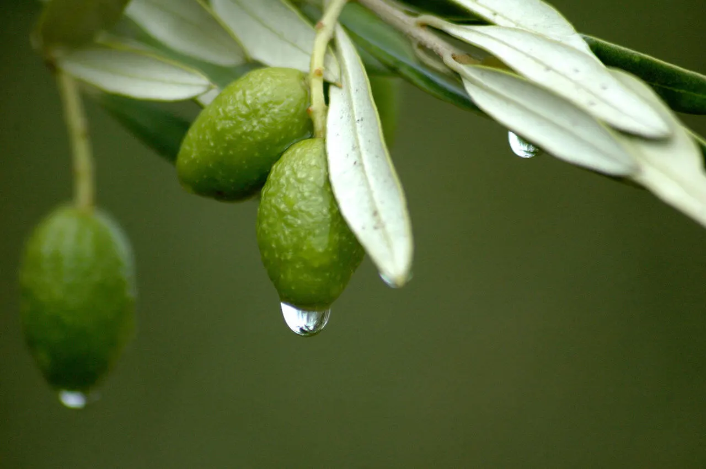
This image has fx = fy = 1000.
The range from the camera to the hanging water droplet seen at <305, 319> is 12.0 centimetres.
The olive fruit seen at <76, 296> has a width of 1.6 centimetres.
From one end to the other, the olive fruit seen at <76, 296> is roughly 2.5 centimetres.
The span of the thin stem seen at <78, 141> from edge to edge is 0.3 centimetres.
